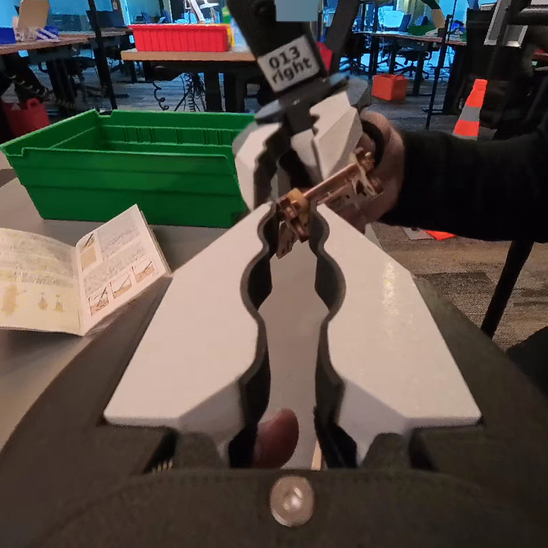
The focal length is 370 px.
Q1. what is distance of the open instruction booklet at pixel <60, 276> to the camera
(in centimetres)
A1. 38.4

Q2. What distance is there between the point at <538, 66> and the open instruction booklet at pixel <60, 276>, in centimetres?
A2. 271.9

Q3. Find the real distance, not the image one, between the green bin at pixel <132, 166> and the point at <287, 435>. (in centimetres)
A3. 35.2

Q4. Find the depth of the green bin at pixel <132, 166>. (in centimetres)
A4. 43.7

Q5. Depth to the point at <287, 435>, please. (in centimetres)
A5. 22.7

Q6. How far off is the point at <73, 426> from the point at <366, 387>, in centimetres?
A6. 5.1

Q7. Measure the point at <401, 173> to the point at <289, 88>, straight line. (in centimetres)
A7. 12.1

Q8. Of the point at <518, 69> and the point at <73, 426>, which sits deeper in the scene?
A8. point at <518, 69>

